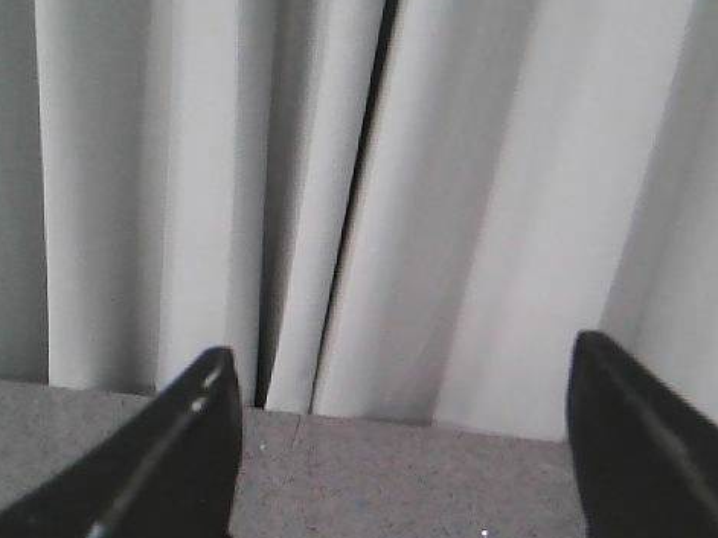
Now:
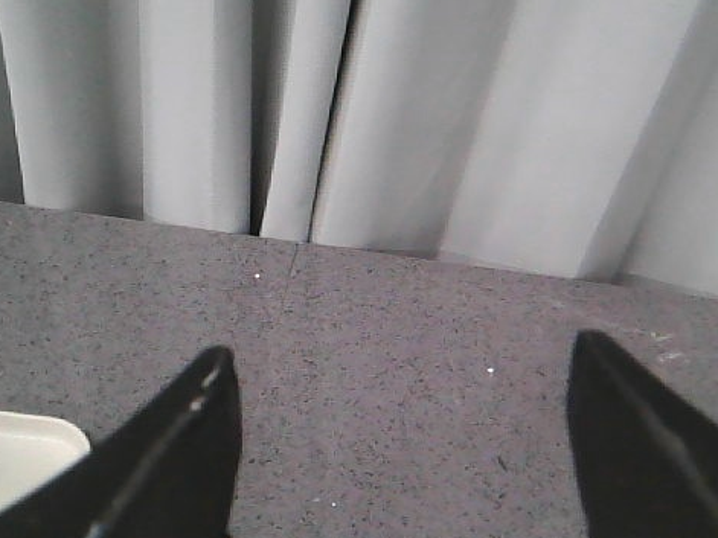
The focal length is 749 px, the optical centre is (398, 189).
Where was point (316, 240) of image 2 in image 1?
[317, 410]
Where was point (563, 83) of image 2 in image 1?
[533, 258]
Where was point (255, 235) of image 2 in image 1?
[260, 408]
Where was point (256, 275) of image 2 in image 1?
[261, 446]
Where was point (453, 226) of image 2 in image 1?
[445, 394]
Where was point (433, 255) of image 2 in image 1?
[427, 423]
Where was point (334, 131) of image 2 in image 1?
[334, 307]
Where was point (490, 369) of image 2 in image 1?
[484, 532]
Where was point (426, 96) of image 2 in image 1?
[414, 273]
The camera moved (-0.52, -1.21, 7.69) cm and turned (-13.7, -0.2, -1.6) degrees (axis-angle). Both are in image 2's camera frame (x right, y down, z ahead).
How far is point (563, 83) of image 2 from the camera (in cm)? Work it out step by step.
In image 1: (533, 258)
Lens distortion: small
Corrected for the turn = (533, 258) rotated by (13.7, 0.2, 1.6) degrees = (537, 82)
Parallax in x = 537 - 563 = -26 px
Pixels from centre = 537 - 398 = 139 px
Depth = (focal length * move right - pixels from centre * move ahead) / parallax = (749 * (-0.52) - 139 * 7.69) / (-26) = (-389.48 - 1068.91) / (-26) = -1458.39 / (-26) = 56.1 cm
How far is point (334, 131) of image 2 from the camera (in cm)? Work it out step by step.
In image 1: (334, 307)
Lens distortion: small
Corrected for the turn = (334, 307) rotated by (13.7, 0.2, 1.6) degrees = (336, 125)
Parallax in y = 125 - 131 = -6 px, too small to triangulate
Estimated depth: about 58.8 cm
